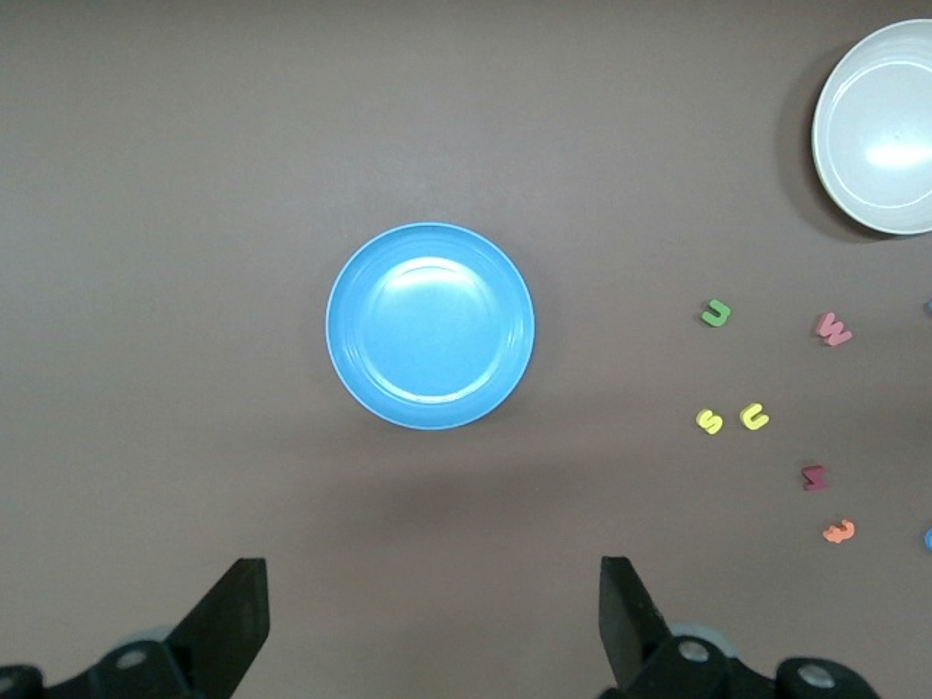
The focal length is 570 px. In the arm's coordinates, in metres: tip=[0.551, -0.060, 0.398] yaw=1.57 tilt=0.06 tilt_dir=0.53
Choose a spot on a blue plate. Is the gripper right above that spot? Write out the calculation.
Blue plate: pixel (431, 325)
Spot straight below the gripper: (447, 362)
Error right in the picture ≈ -0.015 m
Error up in the picture ≈ 0.038 m
Picture right, in the arm's axes = (cos(yaw), sin(yaw)) = (cos(1.57), sin(1.57)) = (0.001, 1.000)
Picture up, in the arm's axes = (-sin(yaw), cos(yaw)) = (-1.000, 0.001)
Move = error right * picture right + error up * picture up = -0.015 * (0.001, 1.000) + 0.038 * (-1.000, 0.001) = (-0.038, -0.015) m
Target = tip + move = (0.551, -0.060) + (-0.038, -0.015) = (0.513, -0.075) m
Distance to move = sqrt((-0.038)^2 + (-0.015)^2) = 0.041 m
Lined up (within 0.02 m)? 0.041 >= 0.02, so no
